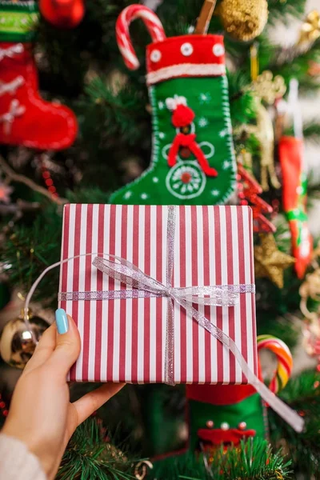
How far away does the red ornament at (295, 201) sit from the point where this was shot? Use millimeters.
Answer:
Roughly 692 mm.
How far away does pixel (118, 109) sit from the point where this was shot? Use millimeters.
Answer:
Roughly 645 mm.
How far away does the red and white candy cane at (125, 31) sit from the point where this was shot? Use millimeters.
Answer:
Roughly 614 mm.
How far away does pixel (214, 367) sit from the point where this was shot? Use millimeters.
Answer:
Roughly 531 mm.
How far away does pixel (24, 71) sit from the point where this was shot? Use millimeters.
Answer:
Roughly 701 mm.
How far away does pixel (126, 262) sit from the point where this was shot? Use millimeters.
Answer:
Roughly 538 mm.
